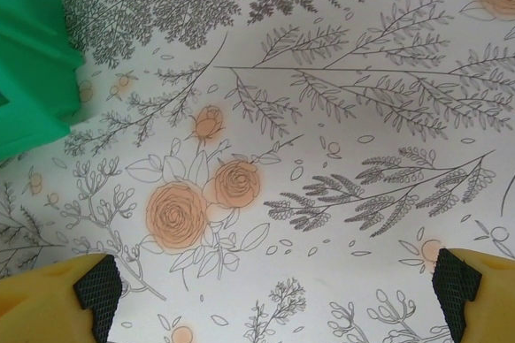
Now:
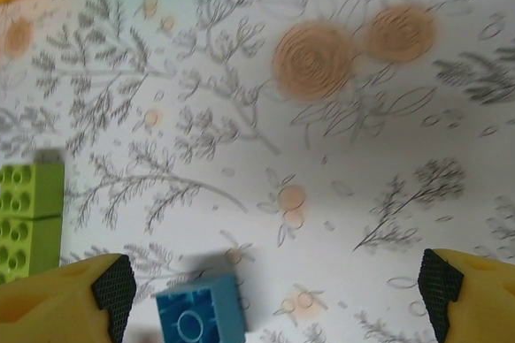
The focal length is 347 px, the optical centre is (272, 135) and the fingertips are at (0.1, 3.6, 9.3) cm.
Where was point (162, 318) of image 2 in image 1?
out of view
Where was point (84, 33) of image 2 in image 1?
out of view
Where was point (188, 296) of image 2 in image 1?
out of view
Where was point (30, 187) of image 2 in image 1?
out of view
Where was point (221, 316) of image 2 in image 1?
out of view
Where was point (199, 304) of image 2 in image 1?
out of view
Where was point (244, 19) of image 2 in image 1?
[117, 187]
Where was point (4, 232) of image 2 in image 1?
out of view
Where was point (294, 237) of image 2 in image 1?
out of view
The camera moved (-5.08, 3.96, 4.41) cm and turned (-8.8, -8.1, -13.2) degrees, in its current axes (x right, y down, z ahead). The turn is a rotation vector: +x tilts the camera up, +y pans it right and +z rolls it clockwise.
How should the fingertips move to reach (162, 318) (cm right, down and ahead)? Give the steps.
Match in image 1: out of view, so can't triangulate
Estimated depth ≈ 15.7 cm
Right of the camera ≈ -5.1 cm
Down from the camera ≈ 8.4 cm
From the fingertips = (right, down, depth) - fingertips = (-5.1, 8.4, 15.7) - (0.1, 3.6, 9.3) = (-5.2, 4.8, 6.4) cm
Would closing now pinch that exact spot? no
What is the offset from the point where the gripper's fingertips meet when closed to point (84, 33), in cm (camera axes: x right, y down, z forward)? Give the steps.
Match in image 1: out of view, so can't triangulate
Estimated depth ≈ 22.2 cm
Right of the camera ≈ -12.2 cm
Down from the camera ≈ -6.7 cm
From the fingertips = (right, down, depth) - fingertips = (-12.2, -6.7, 22.2) - (0.1, 3.6, 9.3) = (-12.3, -10.3, 12.9) cm
Would closing now pinch that exact spot? no
